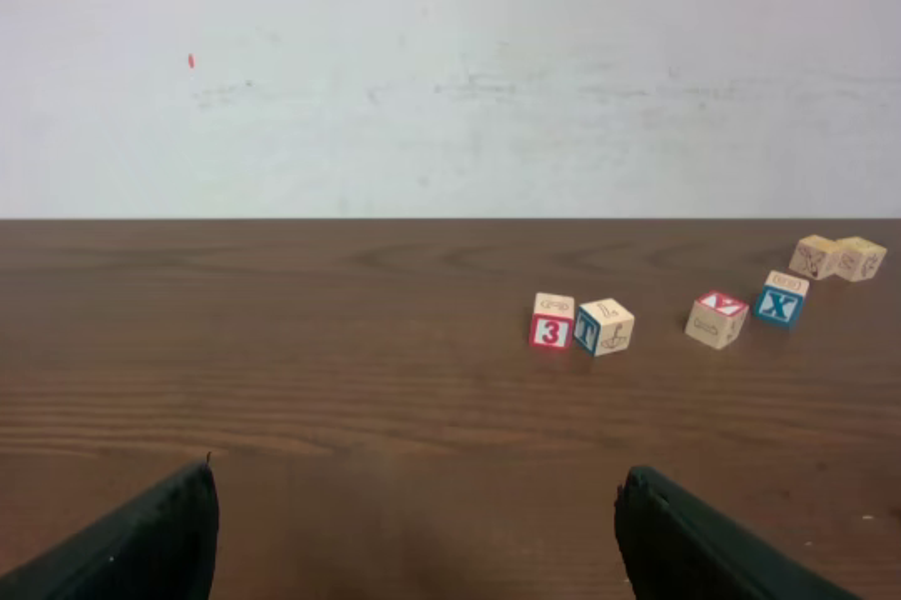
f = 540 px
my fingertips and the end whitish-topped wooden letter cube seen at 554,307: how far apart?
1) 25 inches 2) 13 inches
2)

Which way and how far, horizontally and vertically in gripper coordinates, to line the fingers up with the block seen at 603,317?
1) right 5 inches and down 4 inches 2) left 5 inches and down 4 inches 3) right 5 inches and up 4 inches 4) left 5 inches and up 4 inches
1)

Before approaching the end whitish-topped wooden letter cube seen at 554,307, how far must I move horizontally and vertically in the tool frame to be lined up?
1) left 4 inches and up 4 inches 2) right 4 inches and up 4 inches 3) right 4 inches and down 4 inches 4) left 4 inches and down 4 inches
3)

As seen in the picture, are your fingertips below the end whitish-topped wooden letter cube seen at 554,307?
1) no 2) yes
2)

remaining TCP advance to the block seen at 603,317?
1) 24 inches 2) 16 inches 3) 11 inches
3)

